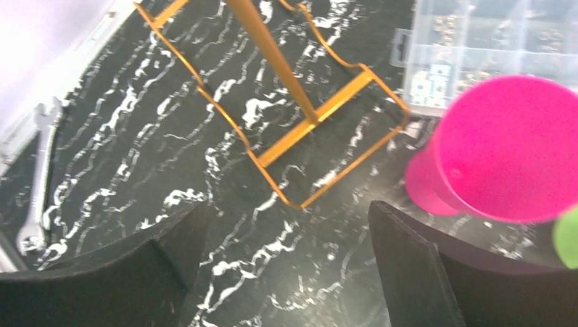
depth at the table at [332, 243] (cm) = 34.5
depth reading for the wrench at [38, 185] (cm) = 44.5
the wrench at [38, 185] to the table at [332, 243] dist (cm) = 42.0
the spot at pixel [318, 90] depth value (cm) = 37.9
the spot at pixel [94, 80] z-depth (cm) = 46.1
